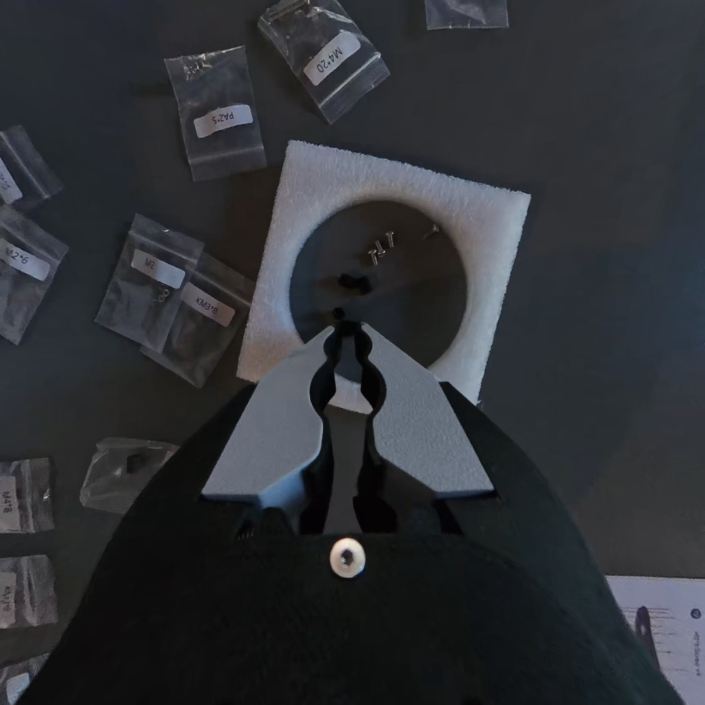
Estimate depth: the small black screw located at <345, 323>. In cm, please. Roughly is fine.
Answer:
15 centimeters.
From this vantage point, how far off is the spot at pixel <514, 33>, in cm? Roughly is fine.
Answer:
15 centimeters.
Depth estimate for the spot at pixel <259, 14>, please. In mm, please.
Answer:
150 millimeters.
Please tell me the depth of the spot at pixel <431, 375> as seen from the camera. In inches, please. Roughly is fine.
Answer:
4 inches.
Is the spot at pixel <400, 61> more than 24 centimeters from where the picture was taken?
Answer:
No.
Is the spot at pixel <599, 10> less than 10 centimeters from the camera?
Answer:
No.
